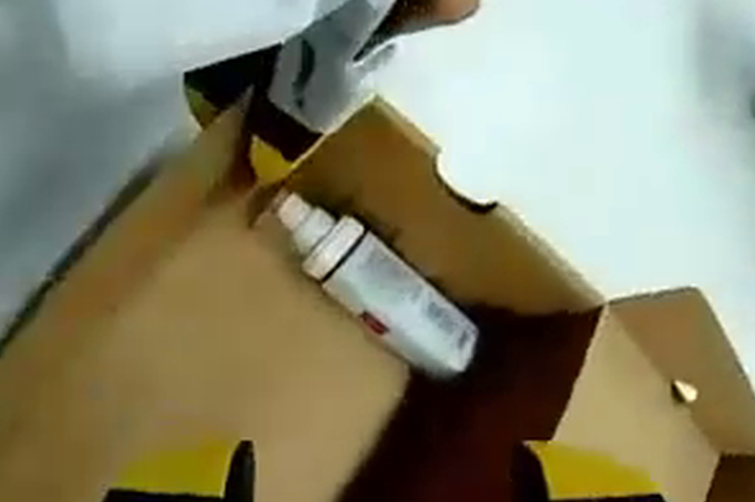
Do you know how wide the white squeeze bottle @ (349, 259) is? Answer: about 0.033 meters
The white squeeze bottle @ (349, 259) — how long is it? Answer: about 0.117 meters
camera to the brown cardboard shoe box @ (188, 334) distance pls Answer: about 0.229 meters
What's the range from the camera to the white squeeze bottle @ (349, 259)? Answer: about 0.241 meters
